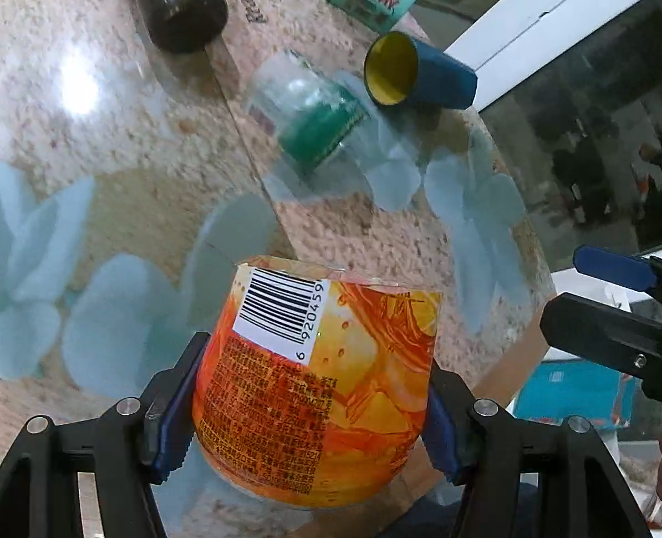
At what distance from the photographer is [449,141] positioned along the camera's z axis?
0.345 meters

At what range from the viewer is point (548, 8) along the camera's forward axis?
1.373 ft

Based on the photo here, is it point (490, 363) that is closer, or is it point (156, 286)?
point (156, 286)

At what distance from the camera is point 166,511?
163mm

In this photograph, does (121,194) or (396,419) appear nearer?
(396,419)

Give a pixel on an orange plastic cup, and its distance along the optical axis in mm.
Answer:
(319, 382), 62 mm

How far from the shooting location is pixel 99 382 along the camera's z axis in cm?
16.4

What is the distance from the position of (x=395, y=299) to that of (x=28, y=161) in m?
0.255

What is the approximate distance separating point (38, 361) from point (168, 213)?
0.133m

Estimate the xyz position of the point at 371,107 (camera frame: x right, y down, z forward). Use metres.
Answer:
(0.040, -0.155, 0.301)

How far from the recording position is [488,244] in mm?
337

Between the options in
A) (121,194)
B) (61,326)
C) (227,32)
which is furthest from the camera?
(227,32)

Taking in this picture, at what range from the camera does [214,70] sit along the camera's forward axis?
0.236 meters

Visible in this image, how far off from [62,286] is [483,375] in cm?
35.6

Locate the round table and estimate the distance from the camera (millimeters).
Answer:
[41,105], 165 millimeters

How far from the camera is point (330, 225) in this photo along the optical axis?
25.5 centimetres

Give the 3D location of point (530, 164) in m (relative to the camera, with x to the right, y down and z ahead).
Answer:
(0.857, -0.430, 1.219)

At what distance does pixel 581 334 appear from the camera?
0.280 ft

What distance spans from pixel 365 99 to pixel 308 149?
132 millimetres
